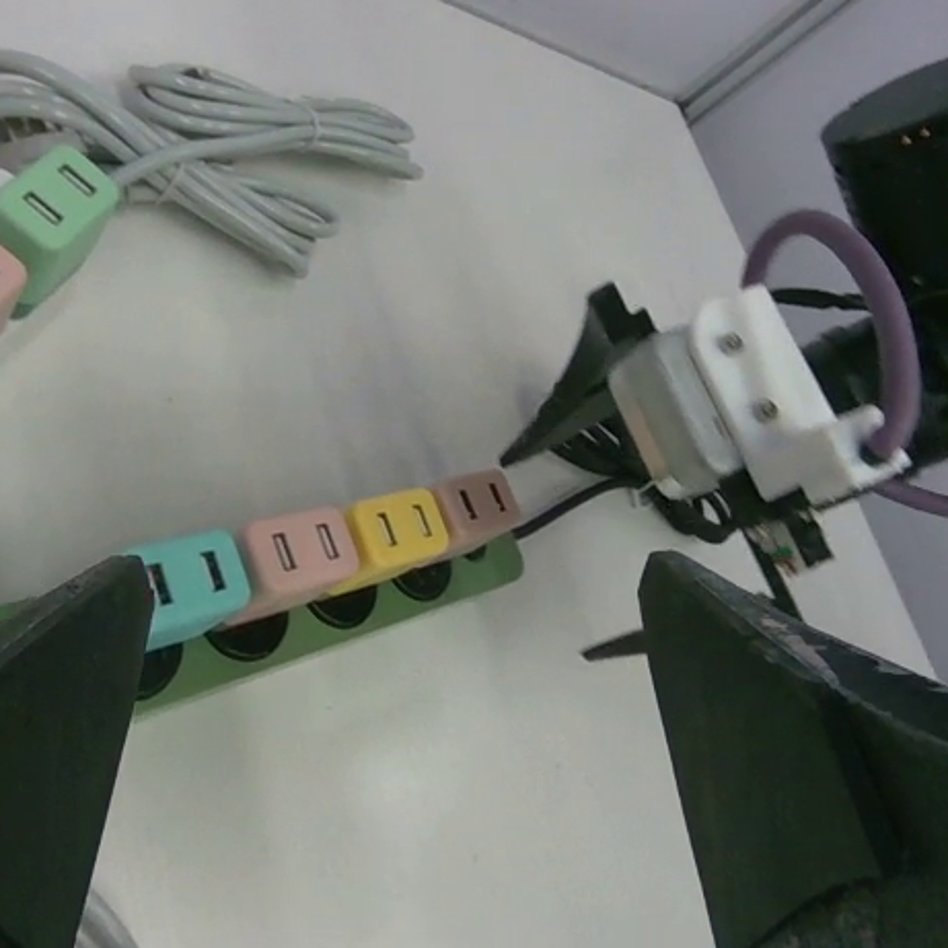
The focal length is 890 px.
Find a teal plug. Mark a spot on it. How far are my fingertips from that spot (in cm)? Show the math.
Where the fingertips would meet: pixel (393, 568), depth ≈ 14.9 cm
Teal plug: pixel (200, 582), depth ≈ 25.9 cm
Ahead = object depth − fingertip depth = 25.9 − 14.9 = 11.0 cm
Right of the fingertips ≈ -5.8 cm
Down from the fingertips ≈ 1.8 cm
Straight-line distance = √(ahead² + right² + down²) = √(11.0² + (-5.8)² + 1.8²) = 12.6 cm
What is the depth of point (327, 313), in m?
0.449
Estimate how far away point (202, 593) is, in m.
0.258
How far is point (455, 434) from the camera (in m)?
0.473
